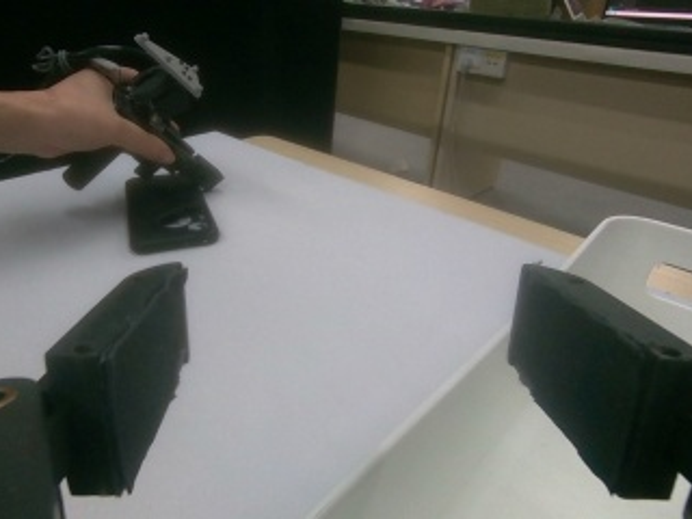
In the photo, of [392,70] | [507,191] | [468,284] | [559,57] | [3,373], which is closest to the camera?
[3,373]

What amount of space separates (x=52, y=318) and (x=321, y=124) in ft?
4.645

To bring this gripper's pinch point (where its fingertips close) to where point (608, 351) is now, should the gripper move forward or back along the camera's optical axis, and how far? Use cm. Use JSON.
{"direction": "back", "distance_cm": 3.6}

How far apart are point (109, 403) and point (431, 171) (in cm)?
195.1

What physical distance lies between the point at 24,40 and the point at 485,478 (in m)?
1.288

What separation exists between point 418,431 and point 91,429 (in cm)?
10.4

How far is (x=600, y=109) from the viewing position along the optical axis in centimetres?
150.7

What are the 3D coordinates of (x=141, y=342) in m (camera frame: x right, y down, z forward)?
(-0.032, 0.013, 0.072)

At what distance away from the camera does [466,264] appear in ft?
1.348

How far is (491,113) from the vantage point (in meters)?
1.711

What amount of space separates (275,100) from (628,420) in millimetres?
1731

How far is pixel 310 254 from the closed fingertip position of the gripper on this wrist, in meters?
0.297

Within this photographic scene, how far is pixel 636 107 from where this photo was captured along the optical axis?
1.452 meters

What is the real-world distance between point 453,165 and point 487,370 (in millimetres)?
1846

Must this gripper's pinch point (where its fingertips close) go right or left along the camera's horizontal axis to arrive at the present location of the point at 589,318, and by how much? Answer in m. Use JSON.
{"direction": "right", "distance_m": 0.040}

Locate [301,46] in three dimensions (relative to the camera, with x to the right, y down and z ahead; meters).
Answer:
(-0.146, -0.695, 1.524)

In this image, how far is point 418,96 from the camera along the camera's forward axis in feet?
6.100

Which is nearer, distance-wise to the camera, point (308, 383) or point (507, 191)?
point (308, 383)

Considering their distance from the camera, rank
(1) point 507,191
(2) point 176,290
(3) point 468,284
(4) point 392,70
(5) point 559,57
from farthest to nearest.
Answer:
1. (1) point 507,191
2. (4) point 392,70
3. (5) point 559,57
4. (3) point 468,284
5. (2) point 176,290

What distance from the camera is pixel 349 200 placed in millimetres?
512

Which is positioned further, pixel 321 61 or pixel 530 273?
pixel 321 61

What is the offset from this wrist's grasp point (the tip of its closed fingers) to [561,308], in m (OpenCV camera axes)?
(0.039, 0.002, -0.025)

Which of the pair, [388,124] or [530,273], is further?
[388,124]

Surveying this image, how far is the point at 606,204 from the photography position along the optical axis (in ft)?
6.521

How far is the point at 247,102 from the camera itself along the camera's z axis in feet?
5.463

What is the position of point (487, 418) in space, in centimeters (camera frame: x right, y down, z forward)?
(6.0, 6.8, 20.5)

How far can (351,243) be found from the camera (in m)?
0.430
